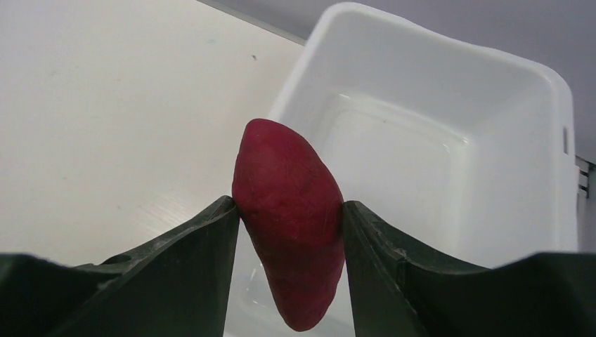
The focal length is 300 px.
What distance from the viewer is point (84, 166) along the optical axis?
42.5 cm

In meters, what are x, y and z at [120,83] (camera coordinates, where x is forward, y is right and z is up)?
(0.489, -0.285, 0.137)

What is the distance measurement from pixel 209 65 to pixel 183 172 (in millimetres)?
202

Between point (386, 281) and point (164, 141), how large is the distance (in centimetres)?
43.7

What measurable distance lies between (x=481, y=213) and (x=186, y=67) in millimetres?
502

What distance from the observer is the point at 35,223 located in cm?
38.8

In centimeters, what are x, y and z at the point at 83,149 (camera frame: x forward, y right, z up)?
(43.6, -30.7, 2.5)

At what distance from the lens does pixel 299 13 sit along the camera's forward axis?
555mm

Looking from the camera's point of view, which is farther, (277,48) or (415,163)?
(277,48)

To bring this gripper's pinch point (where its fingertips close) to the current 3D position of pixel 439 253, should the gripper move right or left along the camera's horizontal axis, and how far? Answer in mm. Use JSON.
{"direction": "right", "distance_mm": 40}

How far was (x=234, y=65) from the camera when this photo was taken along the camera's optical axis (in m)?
0.523

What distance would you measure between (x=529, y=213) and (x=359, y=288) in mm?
305

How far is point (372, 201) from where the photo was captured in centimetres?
43.5

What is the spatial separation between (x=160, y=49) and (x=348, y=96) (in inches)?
13.23

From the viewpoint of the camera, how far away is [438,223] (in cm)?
42.9

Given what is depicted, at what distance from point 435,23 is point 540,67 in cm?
15.7

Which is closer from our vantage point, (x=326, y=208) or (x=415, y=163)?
(x=326, y=208)

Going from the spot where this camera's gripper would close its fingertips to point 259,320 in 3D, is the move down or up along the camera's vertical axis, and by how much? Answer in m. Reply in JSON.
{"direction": "down", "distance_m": 0.165}

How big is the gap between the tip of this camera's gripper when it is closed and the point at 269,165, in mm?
31

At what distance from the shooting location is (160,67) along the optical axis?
510 mm

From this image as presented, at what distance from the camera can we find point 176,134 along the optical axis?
0.458 metres

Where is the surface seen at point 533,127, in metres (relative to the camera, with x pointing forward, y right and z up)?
(0.364, 0.289, 0.048)

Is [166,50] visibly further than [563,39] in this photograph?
Yes

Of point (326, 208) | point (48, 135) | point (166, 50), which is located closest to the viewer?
point (326, 208)

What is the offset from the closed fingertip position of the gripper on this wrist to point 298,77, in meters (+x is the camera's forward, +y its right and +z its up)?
(0.187, 0.005, 0.118)

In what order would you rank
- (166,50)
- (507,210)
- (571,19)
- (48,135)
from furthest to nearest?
(166,50) → (48,135) → (571,19) → (507,210)

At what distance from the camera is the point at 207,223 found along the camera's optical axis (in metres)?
0.104
